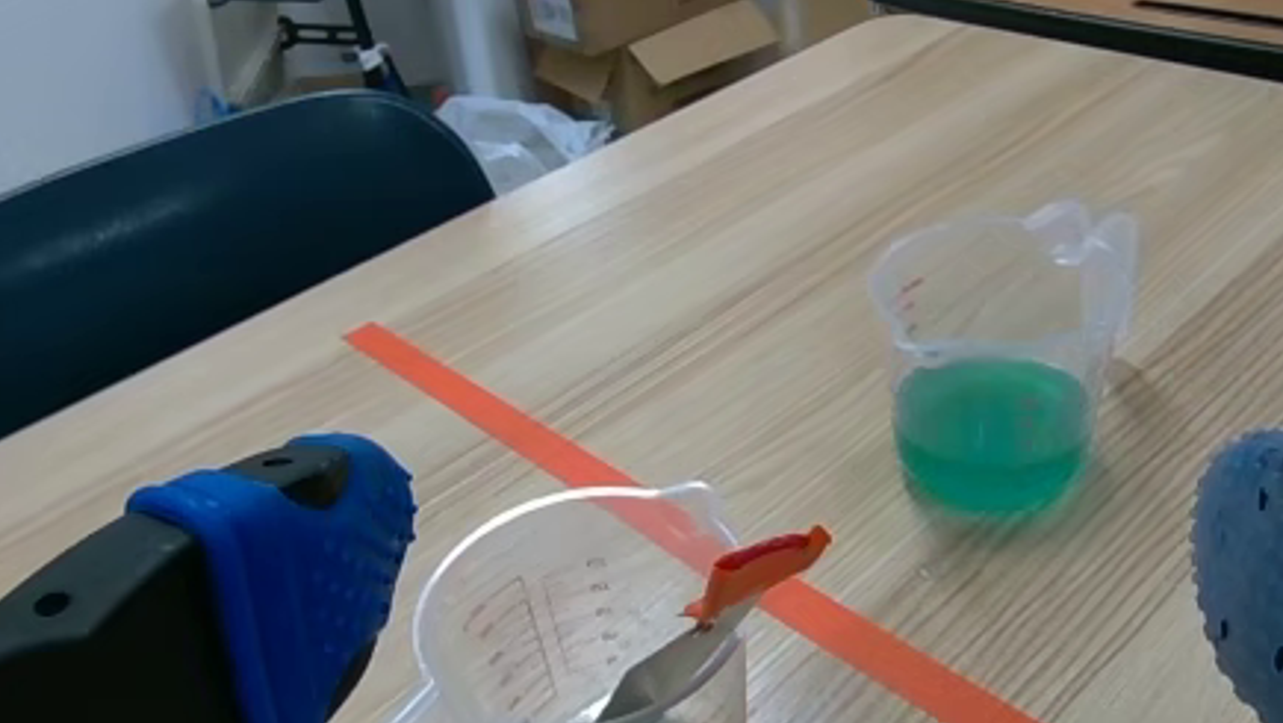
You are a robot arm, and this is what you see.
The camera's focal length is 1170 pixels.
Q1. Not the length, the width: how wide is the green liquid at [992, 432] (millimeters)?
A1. 69 mm

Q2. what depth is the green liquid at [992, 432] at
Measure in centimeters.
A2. 42.1 cm

